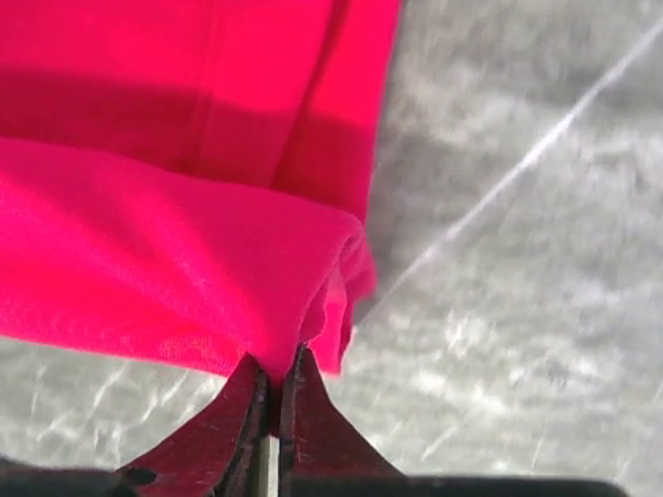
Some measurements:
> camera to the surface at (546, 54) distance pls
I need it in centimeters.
approx. 21.6cm
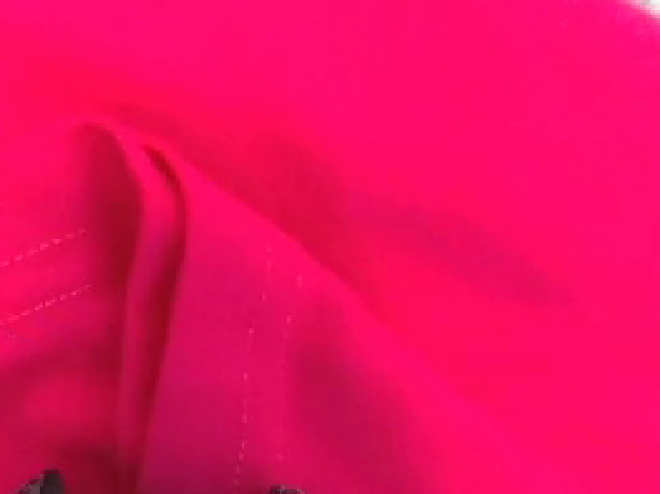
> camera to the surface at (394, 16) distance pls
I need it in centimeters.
approx. 15.8cm
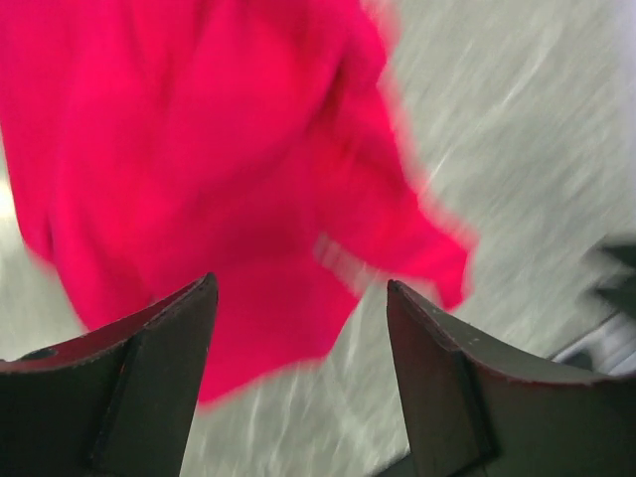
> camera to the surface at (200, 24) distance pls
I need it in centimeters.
approx. 24.7cm
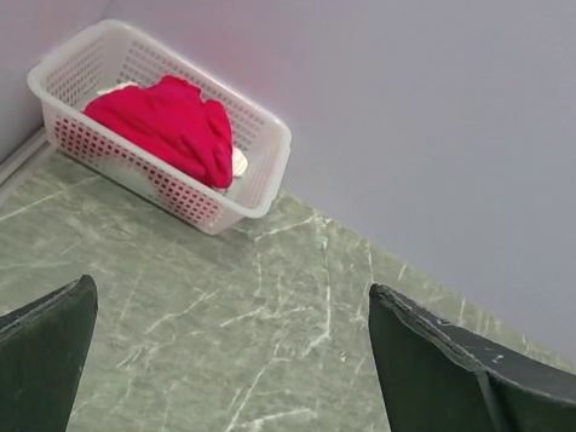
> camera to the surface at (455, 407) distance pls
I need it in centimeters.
approx. 8.8cm
